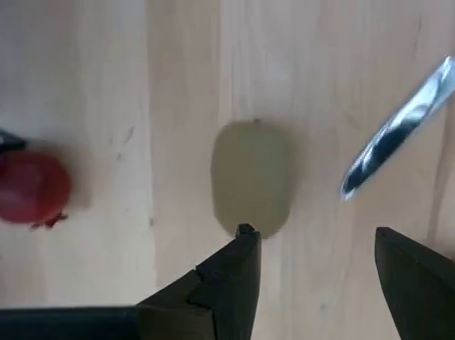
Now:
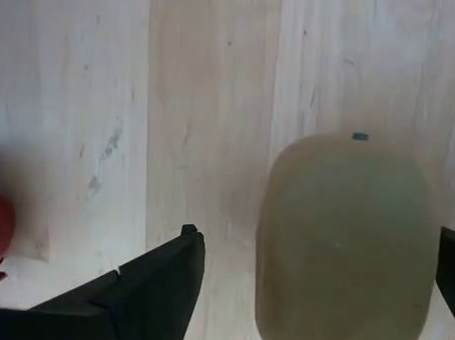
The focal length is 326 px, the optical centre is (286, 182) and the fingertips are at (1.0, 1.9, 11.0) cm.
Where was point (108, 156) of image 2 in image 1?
[128, 141]
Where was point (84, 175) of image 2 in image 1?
[113, 152]
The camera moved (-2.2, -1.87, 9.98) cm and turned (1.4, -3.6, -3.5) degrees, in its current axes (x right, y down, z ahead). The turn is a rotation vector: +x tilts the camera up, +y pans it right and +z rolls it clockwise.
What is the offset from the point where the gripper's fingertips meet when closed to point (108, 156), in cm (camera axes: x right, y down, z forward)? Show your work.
In image 1: (128, 141)
Lens distortion: small
Corrected for the turn = (128, 141) rotated by (-1.4, 3.6, 3.5) degrees = (155, 141)
Parallax in x = 155 - 108 = 47 px
Pixels from centre = 155 - 286 = -131 px
Depth = (focal length · move right - pixels from centre · move ahead) / parallax = (326 · (-2.2) - (-131) · 9.98) / 47 = (-717.2 - (-1307.38)) / 47 = 590.18 / 47 = 12.6 cm
Right of the camera = (x - centre x) · depth / focal length = (108 - 286) · 12.6 / 326 = -6.9 cm
Down from the camera = (y - centre y) · depth / focal length = (156 - 182) · 12.6 / 326 = -1.0 cm
Offset = (right, down, depth) - fingertips = (-6.9, -1.0, 12.6) - (1.0, 1.9, 11.0) = (-7.9, -2.9, 1.6) cm
Between the fingers? no
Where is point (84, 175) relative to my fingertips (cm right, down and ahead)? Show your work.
In image 1: (113, 152)
Lens distortion: small
Corrected for the turn = (113, 152) rotated by (-1.4, 3.6, 3.5) degrees = (141, 151)
Parallax in x = 141 - 84 = 57 px
Pixels from centre = 141 - 286 = -145 px
Depth = (focal length · move right - pixels from centre · move ahead) / parallax = (326 · (-2.2) - (-145) · 9.98) / 57 = (-717.2 - (-1447.1)) / 57 = 729.9 / 57 = 12.8 cm
Right of the camera = (x - centre x) · depth / focal length = (84 - 286) · 12.8 / 326 = -7.9 cm
Down from the camera = (y - centre y) · depth / focal length = (175 - 182) · 12.8 / 326 = -0.3 cm
Offset = (right, down, depth) - fingertips = (-7.9, -0.3, 12.8) - (1.0, 1.9, 11.0) = (-8.9, -2.2, 1.8) cm
Between the fingers? no
